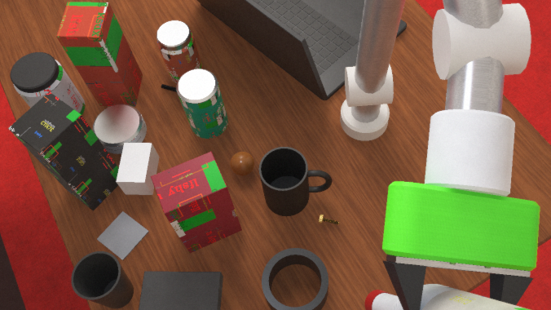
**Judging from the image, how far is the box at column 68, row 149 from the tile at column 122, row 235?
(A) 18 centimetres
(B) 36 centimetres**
A

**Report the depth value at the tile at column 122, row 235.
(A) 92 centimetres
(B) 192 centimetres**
A

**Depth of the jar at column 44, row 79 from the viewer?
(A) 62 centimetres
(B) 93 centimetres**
B

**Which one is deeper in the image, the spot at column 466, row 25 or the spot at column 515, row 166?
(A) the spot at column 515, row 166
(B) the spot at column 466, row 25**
A

